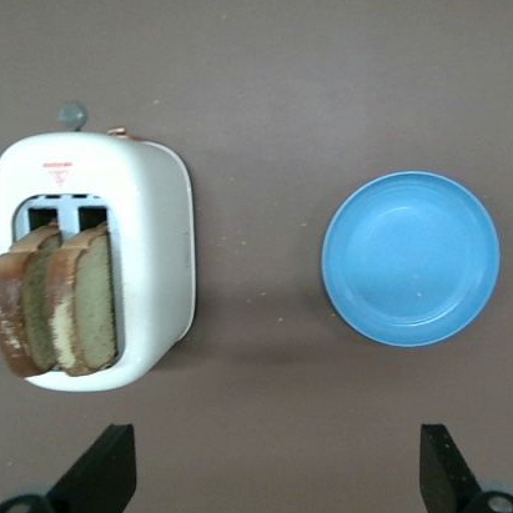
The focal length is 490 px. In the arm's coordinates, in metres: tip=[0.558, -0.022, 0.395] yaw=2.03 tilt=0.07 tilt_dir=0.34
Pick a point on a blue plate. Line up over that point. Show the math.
Blue plate: at (410, 249)
Where the gripper would land: (304, 251)
Error right in the picture: about 0.123 m
Error up in the picture: about 0.002 m
Picture right, in the arm's axes = (cos(yaw), sin(yaw)) = (cos(2.03), sin(2.03)) = (-0.443, 0.896)
Picture up, in the arm's axes = (-sin(yaw), cos(yaw)) = (-0.896, -0.443)
Move = error right * picture right + error up * picture up = 0.123 * (-0.443, 0.896) + 0.002 * (-0.896, -0.443) = (-0.056, 0.109) m
New position = tip + move = (0.558, -0.022) + (-0.056, 0.109) = (0.502, 0.087) m
Distance to move = sqrt((-0.056)^2 + 0.109^2) = 0.123 m
Lined up before moving (within 0.02 m)? 0.123 >= 0.02, so no
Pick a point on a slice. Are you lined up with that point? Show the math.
Slice: at (19, 276)
Where the gripper would land: (304, 251)
Error right in the picture: about -0.197 m
Error up in the picture: about 0.021 m, ignoring height (the point only appears below the landing spot because of the viewpoint)
Picture right, in the arm's axes = (cos(yaw), sin(yaw)) = (cos(2.03), sin(2.03)) = (-0.443, 0.896)
Picture up, in the arm's axes = (-sin(yaw), cos(yaw)) = (-0.896, -0.443)
Move = error right * picture right + error up * picture up = -0.197 * (-0.443, 0.896) + 0.021 * (-0.896, -0.443) = (0.068, -0.186) m
New position = tip + move = (0.558, -0.022) + (0.068, -0.186) = (0.626, -0.208) m
Distance to move = sqrt(0.068^2 + (-0.186)^2) = 0.198 m
Lined up (within 0.02 m)? 0.198 >= 0.02, so no
